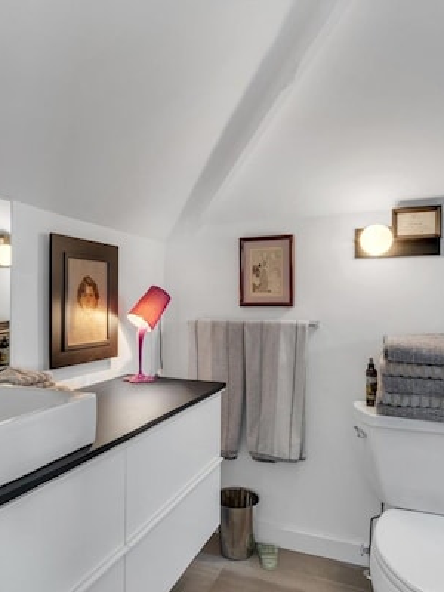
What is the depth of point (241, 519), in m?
2.162
